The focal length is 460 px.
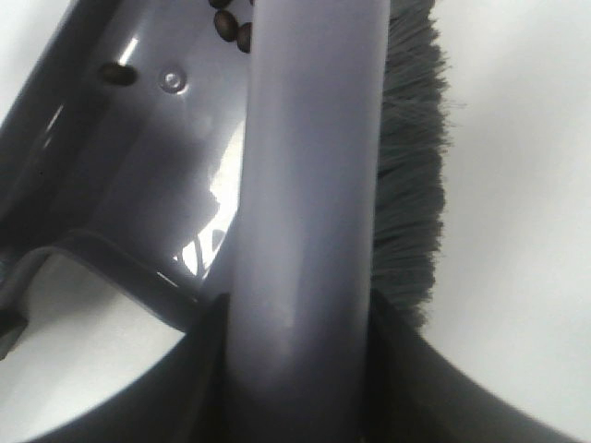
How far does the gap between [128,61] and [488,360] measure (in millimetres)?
179

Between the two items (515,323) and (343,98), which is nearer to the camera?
(343,98)

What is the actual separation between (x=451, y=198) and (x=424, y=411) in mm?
116

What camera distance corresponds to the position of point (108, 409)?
70mm

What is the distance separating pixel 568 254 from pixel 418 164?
6.4 centimetres

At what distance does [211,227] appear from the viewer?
17.7 centimetres

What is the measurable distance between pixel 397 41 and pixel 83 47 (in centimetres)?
11.8

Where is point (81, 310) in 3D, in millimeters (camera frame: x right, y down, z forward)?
(-88, 43, 191)

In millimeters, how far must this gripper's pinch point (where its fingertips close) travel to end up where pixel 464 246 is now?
85

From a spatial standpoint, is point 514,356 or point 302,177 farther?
point 514,356

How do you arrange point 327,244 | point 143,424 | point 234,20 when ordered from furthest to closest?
1. point 234,20
2. point 327,244
3. point 143,424

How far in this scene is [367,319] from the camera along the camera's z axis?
9.9cm

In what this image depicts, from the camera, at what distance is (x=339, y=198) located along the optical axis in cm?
9.5

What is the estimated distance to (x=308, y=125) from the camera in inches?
3.74

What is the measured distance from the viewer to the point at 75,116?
182 millimetres

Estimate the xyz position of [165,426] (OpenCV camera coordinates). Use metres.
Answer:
(-0.018, 0.031, 0.064)

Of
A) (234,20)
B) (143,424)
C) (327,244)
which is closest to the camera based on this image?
(143,424)

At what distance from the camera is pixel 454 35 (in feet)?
0.550

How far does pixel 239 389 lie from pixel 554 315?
13.5 centimetres

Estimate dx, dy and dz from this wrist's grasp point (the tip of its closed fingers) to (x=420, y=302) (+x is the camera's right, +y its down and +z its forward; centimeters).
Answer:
(4.8, 0.6, 5.8)

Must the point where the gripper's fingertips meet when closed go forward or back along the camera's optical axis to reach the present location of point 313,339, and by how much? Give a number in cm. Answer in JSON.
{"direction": "back", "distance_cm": 3.0}

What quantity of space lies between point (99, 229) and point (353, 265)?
0.121 metres

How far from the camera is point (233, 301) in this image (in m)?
0.098

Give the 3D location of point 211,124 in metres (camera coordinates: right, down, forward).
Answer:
(-0.033, -0.031, 0.178)

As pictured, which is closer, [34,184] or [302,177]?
[302,177]

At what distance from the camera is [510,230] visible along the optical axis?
6.81 inches

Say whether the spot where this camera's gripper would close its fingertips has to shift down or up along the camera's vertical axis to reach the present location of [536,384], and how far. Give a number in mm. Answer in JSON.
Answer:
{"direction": "down", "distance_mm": 37}
